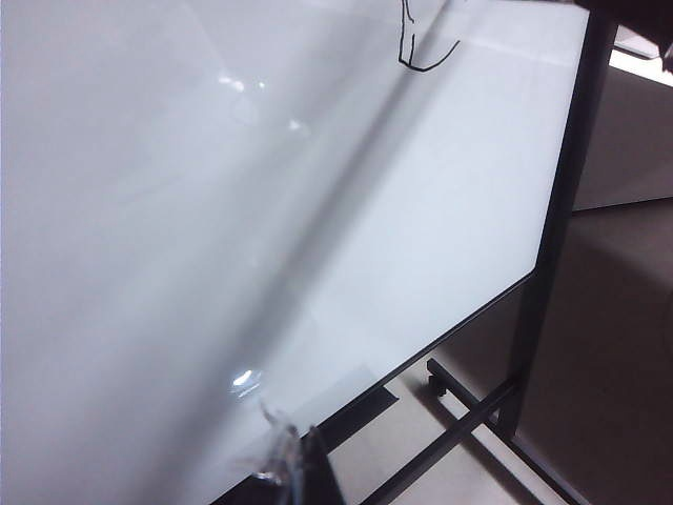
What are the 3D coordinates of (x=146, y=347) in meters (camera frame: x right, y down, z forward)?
(-0.157, 0.074, 0.378)

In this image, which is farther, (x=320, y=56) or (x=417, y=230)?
(x=417, y=230)

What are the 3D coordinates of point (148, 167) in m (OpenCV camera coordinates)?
(-0.125, -0.055, 0.305)

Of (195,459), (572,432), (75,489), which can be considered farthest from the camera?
(572,432)

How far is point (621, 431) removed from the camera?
1.219 meters

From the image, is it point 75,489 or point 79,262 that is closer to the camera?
point 79,262

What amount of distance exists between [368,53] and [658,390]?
52.88 inches

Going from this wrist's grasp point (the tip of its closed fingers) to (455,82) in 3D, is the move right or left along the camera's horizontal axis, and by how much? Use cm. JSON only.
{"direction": "right", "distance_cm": 10.9}

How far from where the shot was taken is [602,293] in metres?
1.553

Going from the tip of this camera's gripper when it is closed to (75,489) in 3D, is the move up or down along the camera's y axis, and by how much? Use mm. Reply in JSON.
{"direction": "down", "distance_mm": 165}

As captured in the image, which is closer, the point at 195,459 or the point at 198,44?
the point at 198,44

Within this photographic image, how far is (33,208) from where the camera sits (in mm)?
277

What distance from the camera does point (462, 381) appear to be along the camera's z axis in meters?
1.384

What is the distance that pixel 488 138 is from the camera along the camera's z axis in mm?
507

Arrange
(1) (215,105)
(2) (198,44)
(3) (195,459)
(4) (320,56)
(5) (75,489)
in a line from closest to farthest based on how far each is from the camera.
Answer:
(2) (198,44) < (1) (215,105) < (4) (320,56) < (5) (75,489) < (3) (195,459)

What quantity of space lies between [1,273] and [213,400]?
23.1 centimetres

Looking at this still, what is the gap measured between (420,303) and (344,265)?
0.165m

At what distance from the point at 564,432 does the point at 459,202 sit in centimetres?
97.6

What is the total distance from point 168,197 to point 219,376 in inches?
7.67

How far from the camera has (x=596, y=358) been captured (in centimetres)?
138.3

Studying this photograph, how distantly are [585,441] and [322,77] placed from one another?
122.6 cm

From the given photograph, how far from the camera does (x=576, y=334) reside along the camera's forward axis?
145.0 centimetres

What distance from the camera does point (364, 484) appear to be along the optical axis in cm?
121.3

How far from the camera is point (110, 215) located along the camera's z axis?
0.306 m

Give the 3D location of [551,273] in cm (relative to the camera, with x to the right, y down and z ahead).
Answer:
(32.9, 3.1, 76.6)

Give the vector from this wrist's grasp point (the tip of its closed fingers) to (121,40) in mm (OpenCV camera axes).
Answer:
(-112, -153, 165)

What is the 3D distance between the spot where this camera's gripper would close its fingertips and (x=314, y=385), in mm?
469
